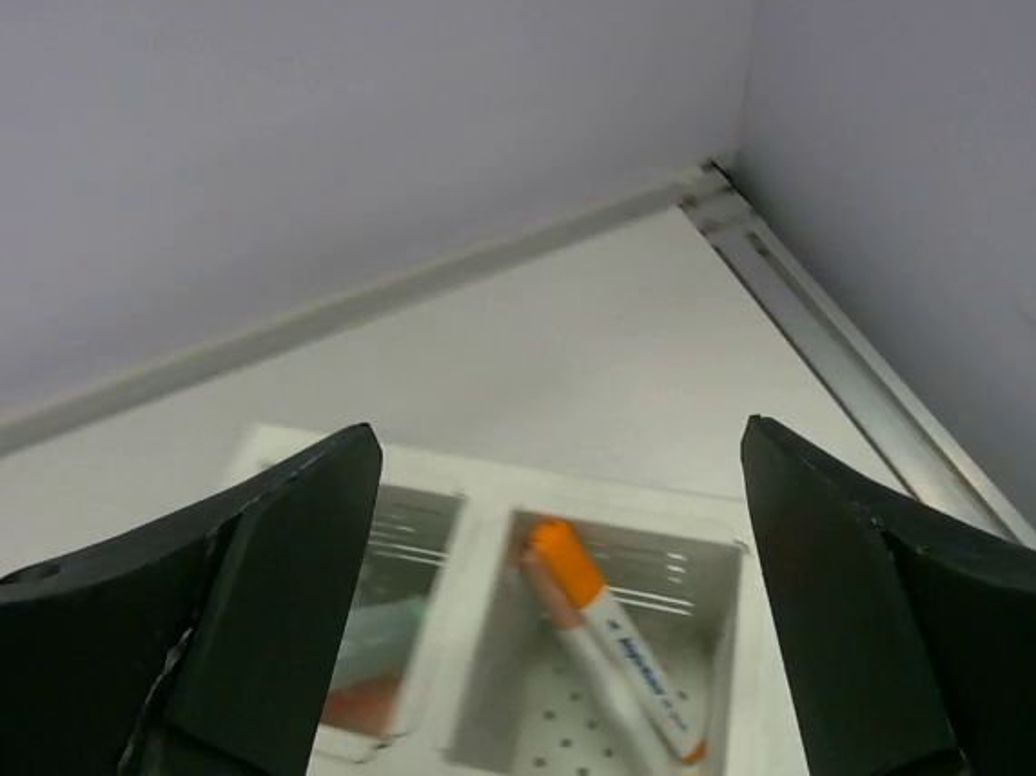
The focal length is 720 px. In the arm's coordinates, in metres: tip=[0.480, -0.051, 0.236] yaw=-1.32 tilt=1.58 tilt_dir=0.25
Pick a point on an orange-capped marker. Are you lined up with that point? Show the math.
Orange-capped marker: pixel (626, 633)
Spot straight below the gripper: (591, 608)
Gap right in the image ≈ 0.011 m
Gap up in the image ≈ -0.003 m
Image right, in the arm's axes = (cos(yaw), sin(yaw)) = (cos(-1.32), sin(-1.32)) = (0.248, -0.969)
Image up, in the arm's axes = (-sin(yaw), cos(yaw)) = (0.969, 0.248)
Move = gap right · image right + gap up · image up = 0.011 · (0.248, -0.969) + (-0.003) · (0.969, 0.248) = (0.000, -0.011) m
Goal = tip + move = (0.480, -0.051) + (0.000, -0.011) = (0.480, -0.062) m
Distance to move = √(0.000² + (-0.011)²) = 0.011 m
Lined up (within 0.02 m)? 0.011 < 0.02, so yes
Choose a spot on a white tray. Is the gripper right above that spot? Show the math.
White tray: pixel (753, 633)
Spot straight below the gripper: (591, 608)
Gap right in the image ≈ 0.047 m
Gap up in the image ≈ -0.014 m
Image right, in the arm's axes = (cos(yaw), sin(yaw)) = (cos(-1.32), sin(-1.32)) = (0.248, -0.969)
Image up, in the arm's axes = (-sin(yaw), cos(yaw)) = (0.969, 0.248)
Move = gap right · image right + gap up · image up = 0.047 · (0.248, -0.969) + (-0.014) · (0.969, 0.248) = (-0.002, -0.049) m
Goal = tip + move = (0.480, -0.051) + (-0.002, -0.049) = (0.478, -0.100) m
Distance to move = √((-0.002)² + (-0.049)²) = 0.049 m
Lined up (within 0.02 m)? 0.049 ≥ 0.02, so no
